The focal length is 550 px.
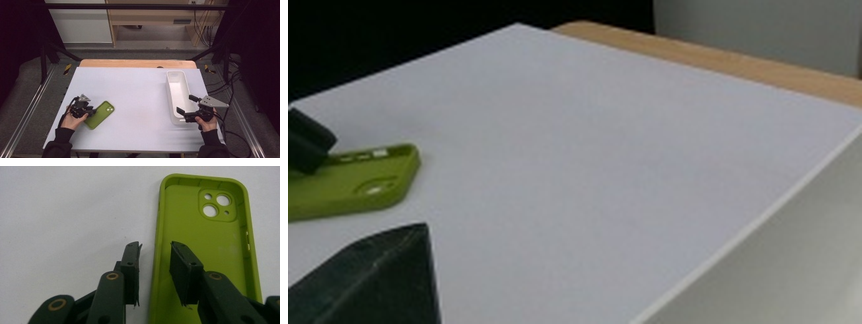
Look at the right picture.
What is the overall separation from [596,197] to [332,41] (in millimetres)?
916

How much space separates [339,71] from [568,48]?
2.195ft

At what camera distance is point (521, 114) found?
503mm

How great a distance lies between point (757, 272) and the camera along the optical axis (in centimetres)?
17.5

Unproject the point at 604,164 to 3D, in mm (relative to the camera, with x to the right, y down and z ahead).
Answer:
(22, 2, 402)

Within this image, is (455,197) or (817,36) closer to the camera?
(455,197)

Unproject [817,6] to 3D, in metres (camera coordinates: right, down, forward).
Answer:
(0.669, -0.431, 1.463)

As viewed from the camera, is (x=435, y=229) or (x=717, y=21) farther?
(x=717, y=21)

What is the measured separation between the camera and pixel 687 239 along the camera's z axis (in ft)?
1.02

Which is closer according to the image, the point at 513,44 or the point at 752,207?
the point at 752,207

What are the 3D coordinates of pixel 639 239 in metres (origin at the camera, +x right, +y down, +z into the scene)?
(0.038, 0.046, 0.319)

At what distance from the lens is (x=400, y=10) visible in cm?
118.1

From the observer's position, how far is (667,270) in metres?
0.29

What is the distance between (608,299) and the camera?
27.9 cm

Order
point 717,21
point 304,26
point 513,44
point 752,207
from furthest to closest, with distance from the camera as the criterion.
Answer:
1. point 717,21
2. point 304,26
3. point 513,44
4. point 752,207

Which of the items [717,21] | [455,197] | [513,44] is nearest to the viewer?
[455,197]

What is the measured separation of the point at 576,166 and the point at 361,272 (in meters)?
0.33

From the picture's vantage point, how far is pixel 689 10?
181.2 centimetres

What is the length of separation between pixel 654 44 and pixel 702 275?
0.55 m

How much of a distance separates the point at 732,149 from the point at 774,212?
227mm

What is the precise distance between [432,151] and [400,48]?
2.630 feet

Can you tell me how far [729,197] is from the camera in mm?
339

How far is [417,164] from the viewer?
1.446 feet
